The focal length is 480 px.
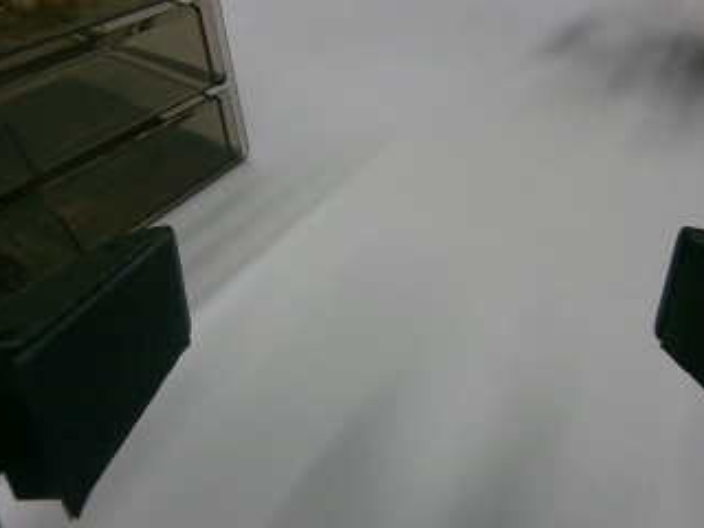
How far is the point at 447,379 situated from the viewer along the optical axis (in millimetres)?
142

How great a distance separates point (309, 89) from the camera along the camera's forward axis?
0.27 metres

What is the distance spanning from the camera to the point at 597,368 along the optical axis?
0.469ft

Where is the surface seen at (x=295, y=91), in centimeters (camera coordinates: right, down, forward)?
(-3.1, -9.7, 27.1)

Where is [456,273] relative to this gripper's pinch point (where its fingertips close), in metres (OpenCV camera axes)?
(0.020, 0.002, 0.061)

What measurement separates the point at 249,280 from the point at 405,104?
144 millimetres

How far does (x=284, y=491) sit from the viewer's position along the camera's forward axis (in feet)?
0.40

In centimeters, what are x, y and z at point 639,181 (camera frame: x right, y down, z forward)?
(13.1, -3.8, 20.8)

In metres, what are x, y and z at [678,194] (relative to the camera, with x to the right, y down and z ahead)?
(0.145, -0.031, 0.201)

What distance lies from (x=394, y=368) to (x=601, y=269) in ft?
0.29

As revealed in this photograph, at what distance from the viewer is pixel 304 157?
226 millimetres

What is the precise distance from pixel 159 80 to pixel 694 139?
25.1cm

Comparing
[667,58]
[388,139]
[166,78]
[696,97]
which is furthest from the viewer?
[667,58]

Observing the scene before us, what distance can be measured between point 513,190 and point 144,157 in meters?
0.15

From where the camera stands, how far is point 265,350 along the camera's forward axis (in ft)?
0.50

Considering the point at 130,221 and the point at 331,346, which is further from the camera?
the point at 130,221

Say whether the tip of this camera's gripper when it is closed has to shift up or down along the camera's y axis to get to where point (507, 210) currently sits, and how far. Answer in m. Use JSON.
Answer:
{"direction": "up", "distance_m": 0.025}

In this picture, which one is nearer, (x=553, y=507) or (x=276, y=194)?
(x=553, y=507)

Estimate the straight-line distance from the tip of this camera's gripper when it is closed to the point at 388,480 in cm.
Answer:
5.6

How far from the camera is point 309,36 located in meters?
0.33

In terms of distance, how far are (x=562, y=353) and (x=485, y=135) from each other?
13.0 cm

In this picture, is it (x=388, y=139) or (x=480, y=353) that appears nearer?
(x=480, y=353)

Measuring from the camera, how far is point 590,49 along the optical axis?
30.9 centimetres

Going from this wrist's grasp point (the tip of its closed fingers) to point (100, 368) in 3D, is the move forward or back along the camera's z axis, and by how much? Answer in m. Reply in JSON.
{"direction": "back", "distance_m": 0.044}

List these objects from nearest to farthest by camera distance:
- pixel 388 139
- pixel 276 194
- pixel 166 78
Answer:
1. pixel 166 78
2. pixel 276 194
3. pixel 388 139

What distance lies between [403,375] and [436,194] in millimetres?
90

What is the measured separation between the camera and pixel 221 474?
0.12 metres
